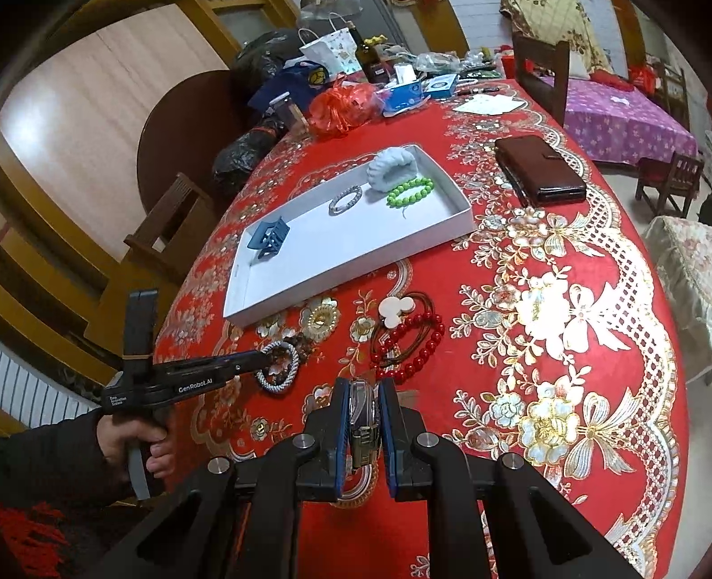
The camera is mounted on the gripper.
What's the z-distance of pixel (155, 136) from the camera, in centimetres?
85.6 cm

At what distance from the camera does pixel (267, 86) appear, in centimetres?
73.1 cm

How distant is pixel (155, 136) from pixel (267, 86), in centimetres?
59.9 cm

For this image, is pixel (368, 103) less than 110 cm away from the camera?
yes

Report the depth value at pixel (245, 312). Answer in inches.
13.3 in

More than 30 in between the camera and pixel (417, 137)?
no

